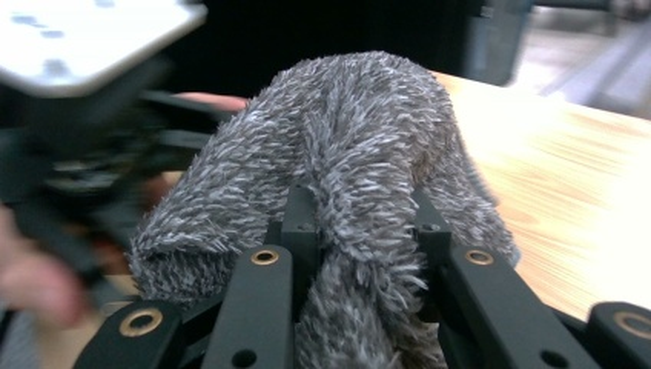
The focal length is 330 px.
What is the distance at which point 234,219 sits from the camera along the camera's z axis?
0.09 meters

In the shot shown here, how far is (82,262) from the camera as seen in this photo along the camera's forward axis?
10.9 cm

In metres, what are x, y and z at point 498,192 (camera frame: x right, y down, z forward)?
(0.164, 0.008, 0.314)

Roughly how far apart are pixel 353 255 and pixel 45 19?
0.11 meters

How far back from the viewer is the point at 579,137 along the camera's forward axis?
0.37 metres

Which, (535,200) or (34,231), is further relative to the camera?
(535,200)

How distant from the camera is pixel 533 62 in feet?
7.03

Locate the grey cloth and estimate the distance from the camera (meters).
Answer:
[361, 176], 0.082 meters

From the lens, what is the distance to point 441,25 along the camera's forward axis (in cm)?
127.7

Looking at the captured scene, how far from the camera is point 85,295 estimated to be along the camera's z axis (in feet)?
0.35

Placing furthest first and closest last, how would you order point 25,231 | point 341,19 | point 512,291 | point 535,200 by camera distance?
point 341,19 > point 535,200 > point 25,231 > point 512,291

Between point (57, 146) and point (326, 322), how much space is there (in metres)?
0.10

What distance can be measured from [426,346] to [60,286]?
11.1cm

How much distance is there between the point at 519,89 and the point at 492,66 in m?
0.28

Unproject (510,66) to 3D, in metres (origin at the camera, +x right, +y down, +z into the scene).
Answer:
(0.969, -0.611, 1.728)

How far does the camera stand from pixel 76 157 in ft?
0.39

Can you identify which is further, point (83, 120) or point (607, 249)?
point (607, 249)

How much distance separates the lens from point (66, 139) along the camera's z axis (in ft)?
0.35
